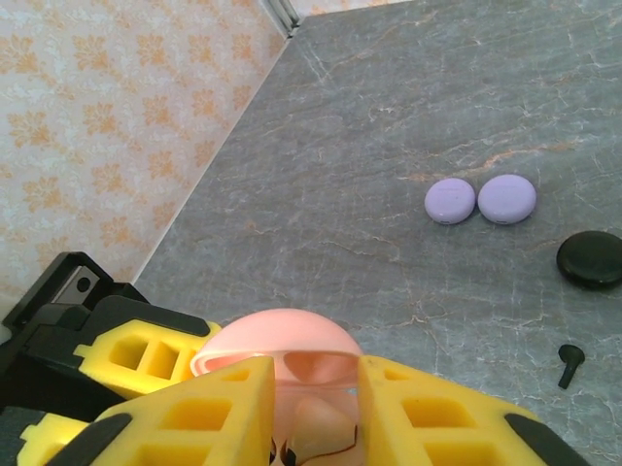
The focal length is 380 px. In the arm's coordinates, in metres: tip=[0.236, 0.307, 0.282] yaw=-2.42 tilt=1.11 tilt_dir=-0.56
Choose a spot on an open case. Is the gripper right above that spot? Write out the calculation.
Open case: pixel (283, 340)
Spot straight below the gripper: (332, 378)
Gap right in the image ≈ -0.006 m
Gap up in the image ≈ 0.008 m
Image right, in the arm's axes = (cos(yaw), sin(yaw)) = (cos(-2.42), sin(-2.42)) = (-0.751, -0.661)
Image up, in the arm's axes = (-sin(yaw), cos(yaw)) = (0.661, -0.751)
Move = gap right * image right + gap up * image up = -0.006 * (-0.751, -0.661) + 0.008 * (0.661, -0.751) = (0.010, -0.002) m
Goal = tip + move = (0.236, 0.307) + (0.010, -0.002) = (0.246, 0.305) m
Distance to move = sqrt(0.010^2 + (-0.002)^2) = 0.010 m
Lined up (within 0.02 m)? 0.010 < 0.02, so yes
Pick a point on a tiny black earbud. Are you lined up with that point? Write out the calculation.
Tiny black earbud: pixel (570, 362)
Spot straight below the gripper: (332, 378)
Gap right in the image ≈ 0.066 m
Gap up in the image ≈ 0.048 m
Image right, in the arm's axes = (cos(yaw), sin(yaw)) = (cos(-2.42), sin(-2.42)) = (-0.751, -0.661)
Image up, in the arm's axes = (-sin(yaw), cos(yaw)) = (0.661, -0.751)
Move = gap right * image right + gap up * image up = 0.066 * (-0.751, -0.661) + 0.048 * (0.661, -0.751) = (-0.018, -0.080) m
Goal = tip + move = (0.236, 0.307) + (-0.018, -0.080) = (0.218, 0.227) m
Distance to move = sqrt((-0.018)^2 + (-0.080)^2) = 0.082 m
Lined up (within 0.02 m)? 0.082 >= 0.02, so no
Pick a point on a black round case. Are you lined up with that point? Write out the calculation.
Black round case: pixel (592, 258)
Spot straight below the gripper: (332, 378)
Gap right in the image ≈ 0.105 m
Gap up in the image ≈ 0.119 m
Image right, in the arm's axes = (cos(yaw), sin(yaw)) = (cos(-2.42), sin(-2.42)) = (-0.751, -0.661)
Image up, in the arm's axes = (-sin(yaw), cos(yaw)) = (0.661, -0.751)
Move = gap right * image right + gap up * image up = 0.105 * (-0.751, -0.661) + 0.119 * (0.661, -0.751) = (0.000, -0.159) m
Goal = tip + move = (0.236, 0.307) + (0.000, -0.159) = (0.236, 0.148) m
Distance to move = sqrt(0.000^2 + (-0.159)^2) = 0.159 m
Lined up (within 0.02 m)? 0.159 >= 0.02, so no
